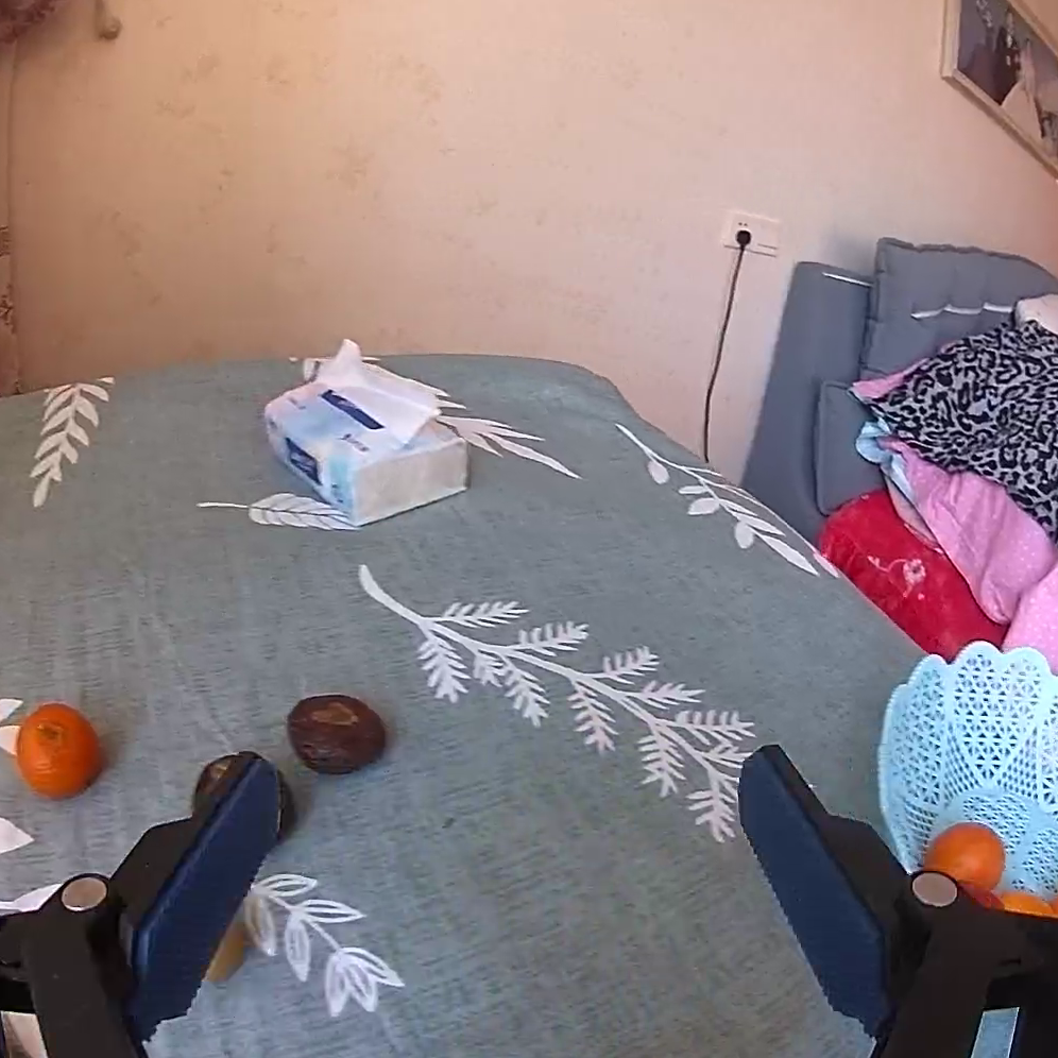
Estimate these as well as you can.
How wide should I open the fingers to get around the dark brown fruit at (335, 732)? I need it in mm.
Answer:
roughly 41 mm
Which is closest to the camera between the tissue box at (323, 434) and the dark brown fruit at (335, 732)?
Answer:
the dark brown fruit
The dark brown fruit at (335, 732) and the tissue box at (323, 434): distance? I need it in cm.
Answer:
roughly 22.4 cm
